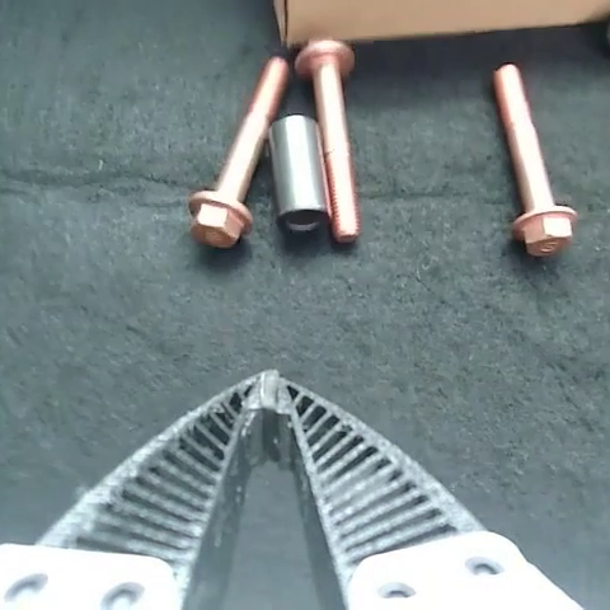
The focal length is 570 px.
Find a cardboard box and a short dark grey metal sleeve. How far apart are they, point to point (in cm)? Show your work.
Cardboard box: at (342, 19), depth ≈ 25.2 cm
Short dark grey metal sleeve: at (295, 145), depth ≈ 21.3 cm
Gap in the image plane ≈ 6.8 cm
Depth gap = 25.2 - 21.3 = 3.9 cm
Total distance = sqrt(gap in the image plane^2 + depth gap^2) = sqrt(6.8^2 + 3.9^2) = 7.8 cm
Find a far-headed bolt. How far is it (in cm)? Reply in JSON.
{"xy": [325, 62], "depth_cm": 23.5}
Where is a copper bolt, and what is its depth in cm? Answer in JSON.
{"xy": [543, 228], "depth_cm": 19.7}
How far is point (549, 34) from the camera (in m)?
0.26
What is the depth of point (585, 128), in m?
0.23
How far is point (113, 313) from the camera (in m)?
0.20
